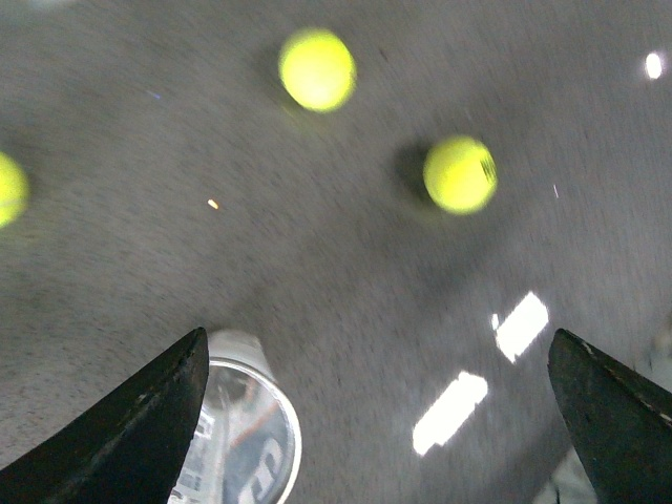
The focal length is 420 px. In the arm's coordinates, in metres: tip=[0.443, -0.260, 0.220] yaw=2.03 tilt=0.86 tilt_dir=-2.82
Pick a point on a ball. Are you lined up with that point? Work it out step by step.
Ball: pixel (318, 70)
Going straight down, the gripper lands at: (284, 383)
Gap right in the picture: about 0.009 m
Gap up in the picture: about 0.279 m
Picture right, in the arm's axes = (cos(yaw), sin(yaw)) = (cos(2.03), sin(2.03)) = (-0.443, 0.896)
Picture up, in the arm's axes = (-sin(yaw), cos(yaw)) = (-0.896, -0.443)
Move = gap right * picture right + gap up * picture up = 0.009 * (-0.443, 0.896) + 0.279 * (-0.896, -0.443) = (-0.254, -0.116) m
New position = tip + move = (0.443, -0.260) + (-0.254, -0.116) = (0.189, -0.376) m
Distance to move = sqrt((-0.254)^2 + (-0.116)^2) = 0.279 m
Lined up (within 0.02 m)? 0.279 >= 0.02, so no
